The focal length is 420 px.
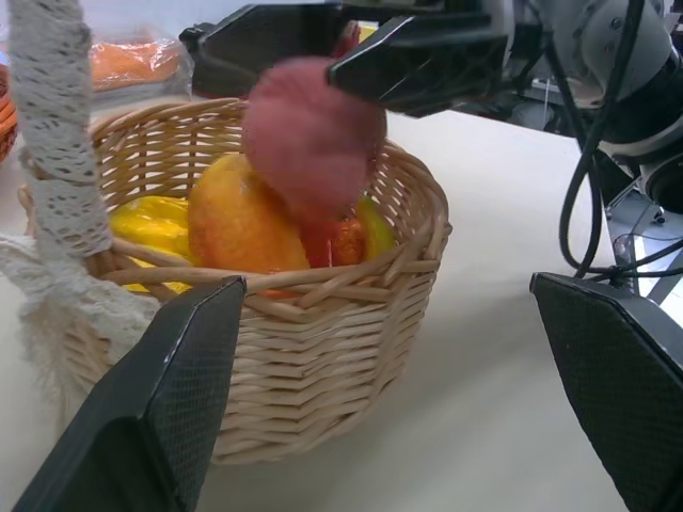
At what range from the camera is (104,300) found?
0.414ft

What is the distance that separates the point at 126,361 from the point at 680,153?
30.8 cm

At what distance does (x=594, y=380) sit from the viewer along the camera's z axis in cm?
7.7

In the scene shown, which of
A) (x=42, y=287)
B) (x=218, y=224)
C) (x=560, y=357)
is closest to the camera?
(x=560, y=357)

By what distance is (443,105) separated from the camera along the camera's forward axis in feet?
0.537

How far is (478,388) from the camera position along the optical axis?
9.19 inches

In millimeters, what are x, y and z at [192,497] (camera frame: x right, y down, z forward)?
(-24, 39, 67)

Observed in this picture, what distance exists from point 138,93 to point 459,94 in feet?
1.795

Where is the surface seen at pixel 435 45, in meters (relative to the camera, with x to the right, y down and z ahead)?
(0.030, -0.068, 0.133)

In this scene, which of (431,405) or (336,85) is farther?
(431,405)

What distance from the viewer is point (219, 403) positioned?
81mm

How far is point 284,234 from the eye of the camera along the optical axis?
0.602 ft

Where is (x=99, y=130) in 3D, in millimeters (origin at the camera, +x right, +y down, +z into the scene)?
(-129, -68, 223)

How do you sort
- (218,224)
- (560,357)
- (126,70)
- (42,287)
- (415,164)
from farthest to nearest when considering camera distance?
(126,70) > (415,164) > (218,224) > (42,287) > (560,357)

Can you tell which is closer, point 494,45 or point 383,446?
point 494,45

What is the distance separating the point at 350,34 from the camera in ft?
0.628

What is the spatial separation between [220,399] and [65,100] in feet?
0.266

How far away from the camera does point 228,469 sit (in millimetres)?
176

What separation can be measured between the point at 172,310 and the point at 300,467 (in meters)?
0.134

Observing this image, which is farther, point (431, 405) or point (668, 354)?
point (431, 405)

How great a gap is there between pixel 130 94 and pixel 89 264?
530 millimetres

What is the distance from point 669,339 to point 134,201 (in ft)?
0.836

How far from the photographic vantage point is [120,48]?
534mm
